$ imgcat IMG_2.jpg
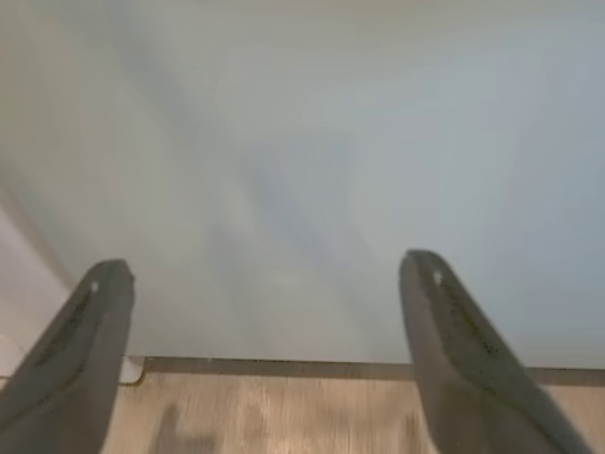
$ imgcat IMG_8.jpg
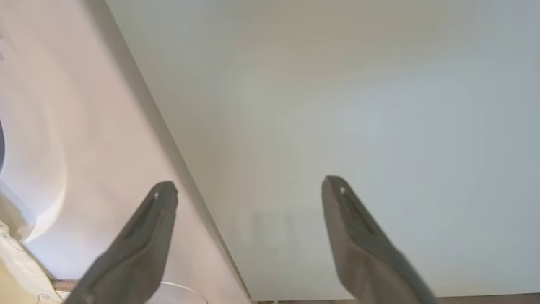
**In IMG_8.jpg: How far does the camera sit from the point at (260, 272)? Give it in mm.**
Measured from the camera, the point at (260, 272) is 406 millimetres away.

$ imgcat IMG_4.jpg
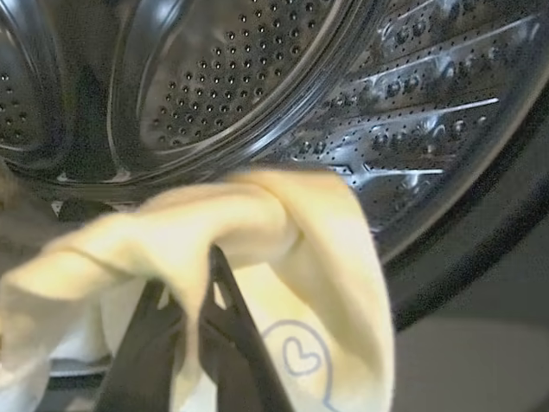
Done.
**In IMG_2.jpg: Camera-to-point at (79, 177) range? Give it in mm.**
From the look of it, the point at (79, 177) is 224 millimetres from the camera.

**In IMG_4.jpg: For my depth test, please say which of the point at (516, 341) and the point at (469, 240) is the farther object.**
When the point at (516, 341) and the point at (469, 240) are compared by camera distance, the farther is the point at (469, 240).

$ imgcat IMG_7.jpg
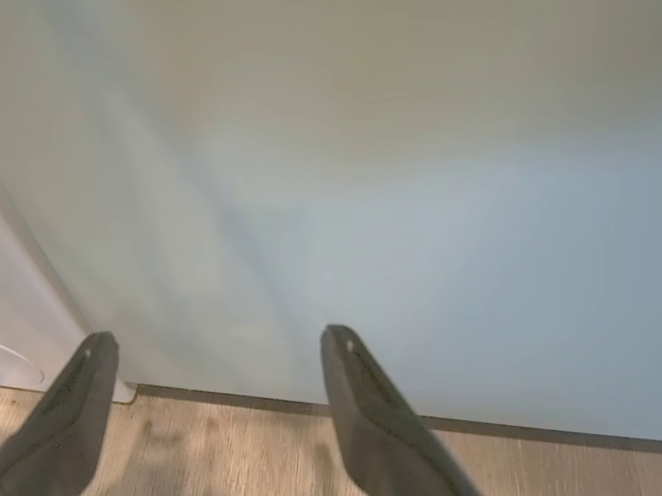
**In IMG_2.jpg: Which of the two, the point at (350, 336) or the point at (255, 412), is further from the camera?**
Of the two, the point at (350, 336) and the point at (255, 412), the farther is the point at (255, 412).

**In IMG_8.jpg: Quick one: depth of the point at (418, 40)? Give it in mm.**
From the look of it, the point at (418, 40) is 209 millimetres from the camera.

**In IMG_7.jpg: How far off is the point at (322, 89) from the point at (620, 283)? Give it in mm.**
The segment joining the point at (620, 283) and the point at (322, 89) has a length of 140 millimetres.

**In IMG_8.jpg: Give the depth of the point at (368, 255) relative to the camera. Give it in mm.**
The distance from the camera to the point at (368, 255) comes out to 78 millimetres.

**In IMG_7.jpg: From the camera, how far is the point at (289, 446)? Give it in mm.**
Measured from the camera, the point at (289, 446) is 385 millimetres away.

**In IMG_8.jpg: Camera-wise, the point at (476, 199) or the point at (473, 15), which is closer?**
Between the point at (476, 199) and the point at (473, 15), the one closer to the camera is the point at (473, 15).

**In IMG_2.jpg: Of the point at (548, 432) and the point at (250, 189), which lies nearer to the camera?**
Of the point at (548, 432) and the point at (250, 189), the shallower in depth is the point at (548, 432).

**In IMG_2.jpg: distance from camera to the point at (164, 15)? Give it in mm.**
Seen from the camera, the point at (164, 15) lies at a depth of 162 millimetres.

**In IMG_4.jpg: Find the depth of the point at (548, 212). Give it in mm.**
The point at (548, 212) lies at roughly 142 millimetres from the camera.

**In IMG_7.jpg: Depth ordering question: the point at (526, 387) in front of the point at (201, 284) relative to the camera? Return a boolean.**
False

